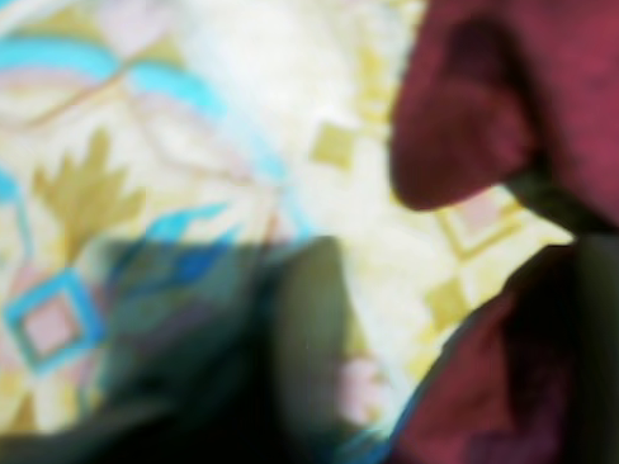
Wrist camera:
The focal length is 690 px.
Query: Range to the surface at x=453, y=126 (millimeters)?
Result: 107 mm
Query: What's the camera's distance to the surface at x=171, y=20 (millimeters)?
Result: 120 mm
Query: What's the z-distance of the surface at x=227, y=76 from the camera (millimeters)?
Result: 118 mm
